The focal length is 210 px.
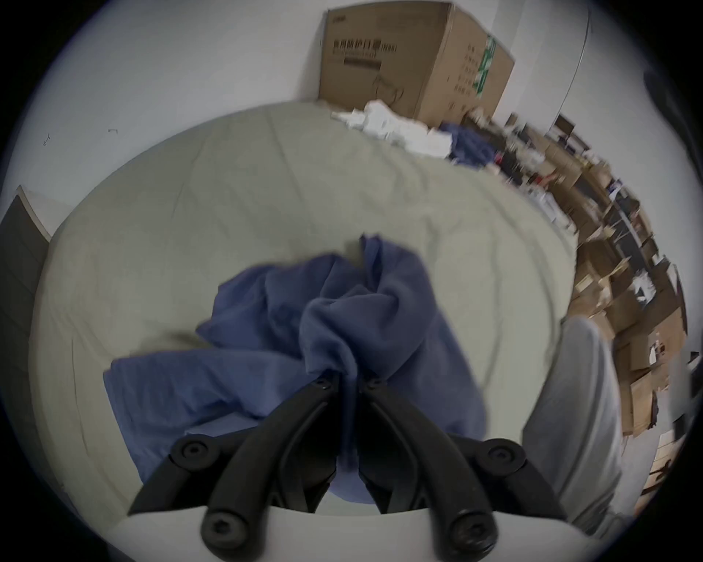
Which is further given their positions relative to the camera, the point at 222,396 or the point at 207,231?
the point at 207,231

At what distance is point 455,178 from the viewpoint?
1.343ft

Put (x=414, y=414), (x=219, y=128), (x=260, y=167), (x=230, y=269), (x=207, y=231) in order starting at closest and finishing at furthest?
(x=414, y=414)
(x=230, y=269)
(x=207, y=231)
(x=260, y=167)
(x=219, y=128)

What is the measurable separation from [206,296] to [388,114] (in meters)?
0.66

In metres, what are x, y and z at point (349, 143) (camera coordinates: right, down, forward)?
(-0.006, -0.331, 0.427)

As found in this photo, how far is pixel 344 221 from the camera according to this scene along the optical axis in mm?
279

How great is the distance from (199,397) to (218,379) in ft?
0.10

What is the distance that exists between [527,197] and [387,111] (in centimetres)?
50.6

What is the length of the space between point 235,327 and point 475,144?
0.81 m

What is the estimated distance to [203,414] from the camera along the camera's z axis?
0.439 ft

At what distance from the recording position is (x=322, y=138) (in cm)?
42.9

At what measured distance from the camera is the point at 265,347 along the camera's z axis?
0.17 metres

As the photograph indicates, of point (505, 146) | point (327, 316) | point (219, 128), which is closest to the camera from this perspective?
point (327, 316)

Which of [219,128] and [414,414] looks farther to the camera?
[219,128]

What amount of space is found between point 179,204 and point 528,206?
822mm

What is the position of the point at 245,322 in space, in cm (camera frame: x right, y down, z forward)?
(-10.0, 3.8, 17.9)

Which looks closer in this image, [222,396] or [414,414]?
[414,414]

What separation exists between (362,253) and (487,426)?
0.25 meters

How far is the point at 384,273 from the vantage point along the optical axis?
0.703 feet

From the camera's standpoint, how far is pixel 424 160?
431 mm

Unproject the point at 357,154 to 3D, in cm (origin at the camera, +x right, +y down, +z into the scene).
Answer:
(1.4, -27.6, 39.6)

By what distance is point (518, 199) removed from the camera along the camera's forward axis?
432mm

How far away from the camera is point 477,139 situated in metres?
0.53
